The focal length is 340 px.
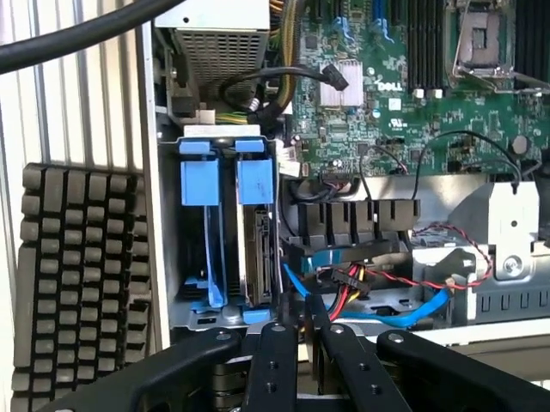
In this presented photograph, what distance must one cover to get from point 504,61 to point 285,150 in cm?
27.7

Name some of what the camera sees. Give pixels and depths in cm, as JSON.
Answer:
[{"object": "black ribbed mat", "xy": [77, 274], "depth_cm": 31.5}, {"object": "steel drive cage", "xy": [192, 317], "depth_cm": 21.8}, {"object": "green motherboard", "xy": [405, 94], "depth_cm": 35.5}, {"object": "power supply", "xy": [219, 38], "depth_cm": 19.5}]

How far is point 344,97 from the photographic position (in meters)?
0.335

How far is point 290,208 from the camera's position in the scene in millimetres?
340

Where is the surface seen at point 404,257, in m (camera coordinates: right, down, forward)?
(0.108, 0.039, 0.280)

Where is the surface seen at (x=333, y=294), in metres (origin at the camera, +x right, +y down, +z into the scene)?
(0.046, 0.068, 0.268)

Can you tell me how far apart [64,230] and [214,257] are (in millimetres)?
168

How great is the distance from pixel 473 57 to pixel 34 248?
481mm

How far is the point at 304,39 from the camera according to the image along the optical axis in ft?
1.103

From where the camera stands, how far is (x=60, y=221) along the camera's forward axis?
31.1cm

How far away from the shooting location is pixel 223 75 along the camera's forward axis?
0.264 m

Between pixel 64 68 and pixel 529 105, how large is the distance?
1.627ft

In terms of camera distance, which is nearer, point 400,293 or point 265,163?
point 265,163

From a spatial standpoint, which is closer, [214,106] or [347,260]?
[347,260]

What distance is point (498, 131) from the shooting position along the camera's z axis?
0.373 metres

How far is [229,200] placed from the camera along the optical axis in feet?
0.785

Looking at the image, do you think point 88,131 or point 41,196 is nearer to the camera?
point 41,196

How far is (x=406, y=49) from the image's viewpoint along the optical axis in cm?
35.0
